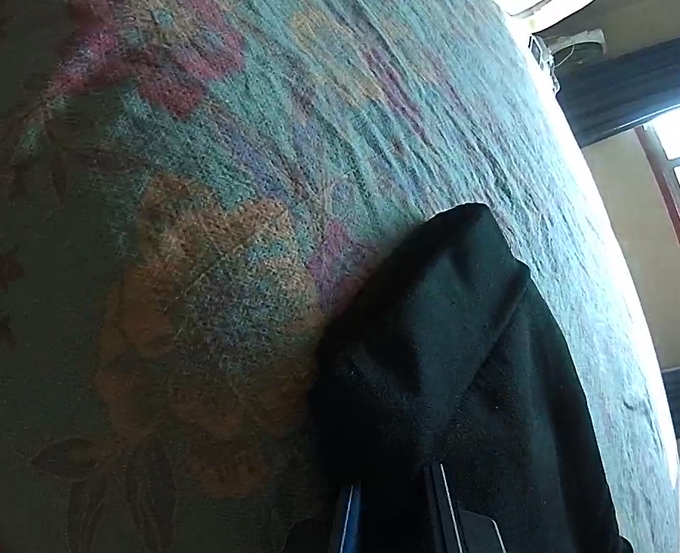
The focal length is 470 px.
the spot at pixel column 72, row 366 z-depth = 8.6 cm
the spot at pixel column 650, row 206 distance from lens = 258.1 cm
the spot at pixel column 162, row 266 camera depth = 11.2 cm
